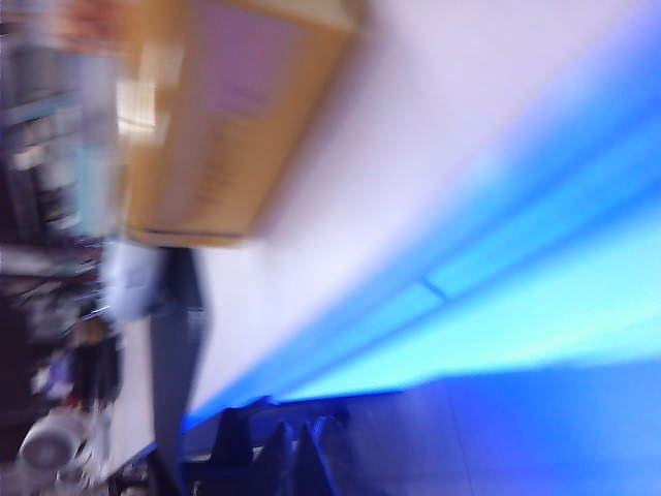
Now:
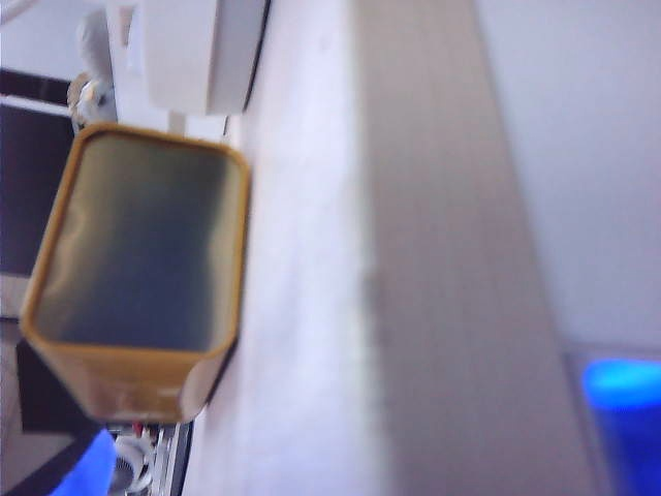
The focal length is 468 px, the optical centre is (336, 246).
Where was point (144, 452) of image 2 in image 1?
[83, 427]
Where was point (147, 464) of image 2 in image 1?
[85, 440]
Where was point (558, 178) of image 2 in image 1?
out of view
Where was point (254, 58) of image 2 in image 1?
out of view
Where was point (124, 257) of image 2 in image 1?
out of view
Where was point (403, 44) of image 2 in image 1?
out of view
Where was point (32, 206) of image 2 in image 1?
out of view
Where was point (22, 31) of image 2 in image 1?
out of view
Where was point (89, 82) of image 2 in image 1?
out of view
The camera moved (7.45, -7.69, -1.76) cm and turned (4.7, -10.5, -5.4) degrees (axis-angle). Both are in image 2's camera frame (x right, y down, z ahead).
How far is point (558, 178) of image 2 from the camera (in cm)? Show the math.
Match in image 1: out of view, so can't triangulate
Estimated depth ~ 6.8 cm
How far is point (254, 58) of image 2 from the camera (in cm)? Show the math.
Match in image 1: out of view, so can't triangulate
Estimated depth ~ 21.4 cm
